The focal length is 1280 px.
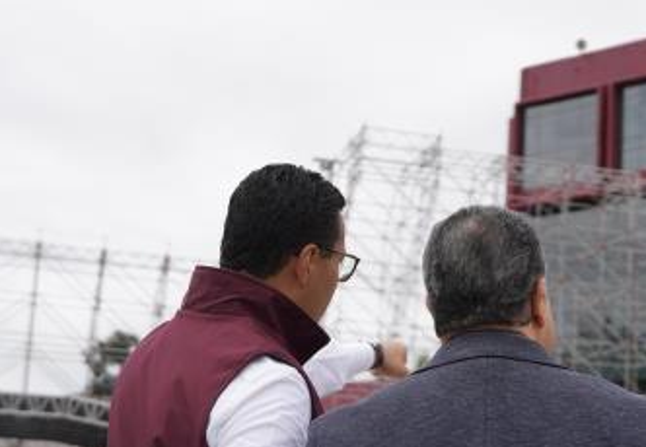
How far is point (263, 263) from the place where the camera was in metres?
2.56

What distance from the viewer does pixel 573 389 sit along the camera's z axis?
205 cm

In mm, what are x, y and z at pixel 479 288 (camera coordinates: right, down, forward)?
(266, 111, 2167)

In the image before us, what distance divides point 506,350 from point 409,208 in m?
31.7

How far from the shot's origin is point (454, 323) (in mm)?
2195

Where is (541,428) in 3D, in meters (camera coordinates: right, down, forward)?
(0.35, 0.33, 2.00)

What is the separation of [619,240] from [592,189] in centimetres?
189

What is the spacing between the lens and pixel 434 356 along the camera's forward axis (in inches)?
85.8

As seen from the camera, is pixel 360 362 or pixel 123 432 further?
pixel 360 362

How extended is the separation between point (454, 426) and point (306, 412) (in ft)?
1.20

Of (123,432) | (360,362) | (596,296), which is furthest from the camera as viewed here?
(596,296)

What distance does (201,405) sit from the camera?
2312 mm

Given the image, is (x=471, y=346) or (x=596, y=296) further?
(x=596, y=296)

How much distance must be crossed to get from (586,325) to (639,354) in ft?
6.35

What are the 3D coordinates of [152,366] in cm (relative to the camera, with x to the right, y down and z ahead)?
(-32, 27, 248)

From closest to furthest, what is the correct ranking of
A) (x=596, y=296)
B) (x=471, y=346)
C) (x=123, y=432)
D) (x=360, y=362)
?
(x=471, y=346)
(x=123, y=432)
(x=360, y=362)
(x=596, y=296)

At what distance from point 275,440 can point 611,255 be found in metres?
34.9

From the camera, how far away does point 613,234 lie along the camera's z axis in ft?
116

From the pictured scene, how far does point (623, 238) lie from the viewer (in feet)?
110

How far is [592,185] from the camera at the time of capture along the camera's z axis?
116 ft

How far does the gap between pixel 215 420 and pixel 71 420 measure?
36.7 m

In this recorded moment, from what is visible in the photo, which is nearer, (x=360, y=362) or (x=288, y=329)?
(x=288, y=329)

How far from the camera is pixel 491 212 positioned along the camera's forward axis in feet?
7.30
